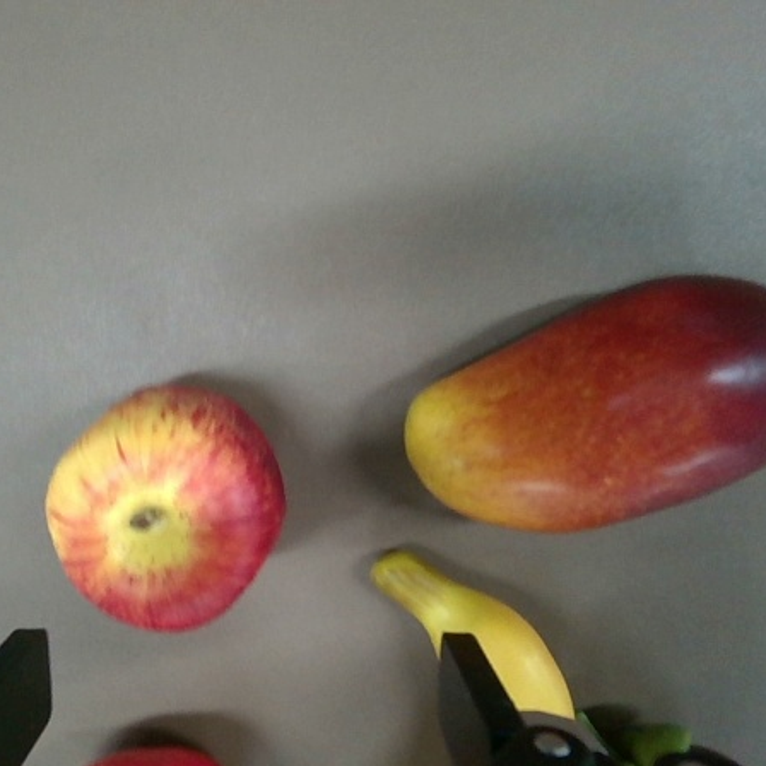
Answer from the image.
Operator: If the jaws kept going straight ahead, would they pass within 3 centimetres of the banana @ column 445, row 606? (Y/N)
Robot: N
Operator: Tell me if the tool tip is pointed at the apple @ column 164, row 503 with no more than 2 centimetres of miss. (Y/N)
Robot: N
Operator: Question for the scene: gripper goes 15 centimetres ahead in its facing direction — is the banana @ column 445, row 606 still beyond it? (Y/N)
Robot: N
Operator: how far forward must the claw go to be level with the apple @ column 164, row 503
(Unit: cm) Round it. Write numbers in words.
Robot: three centimetres
